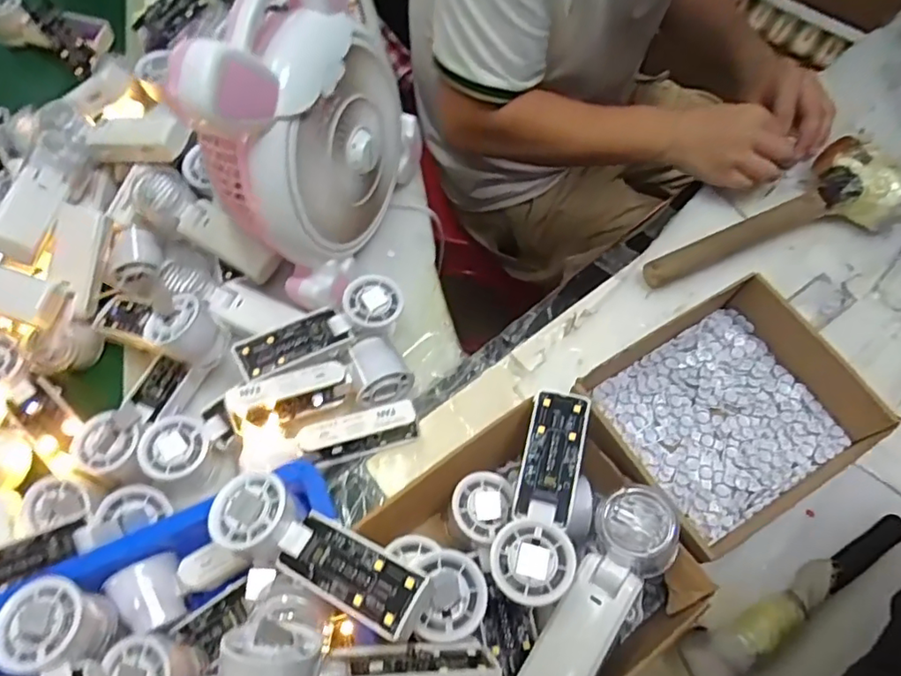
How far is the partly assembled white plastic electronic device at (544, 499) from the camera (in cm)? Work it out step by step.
Edges: (547, 391), (528, 606)
Actual size ≈ 16.2 cm
Size in pixels = √((547 − 528)² + (606 − 391)²) = 216 px
Focal length ≈ 570 px
Depth = focal length × actual size / size in pixels = 570 × 16.2 / 216 = 42.8 cm
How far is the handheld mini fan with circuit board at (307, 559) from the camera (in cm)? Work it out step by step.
Edges: (218, 494), (425, 609)
Actual size ≈ 16.0 cm
Size in pixels = √((425 − 218)² + (609 − 494)²) = 237 px
Depth = focal length × actual size / size in pixels = 570 × 16.0 / 237 = 38.5 cm
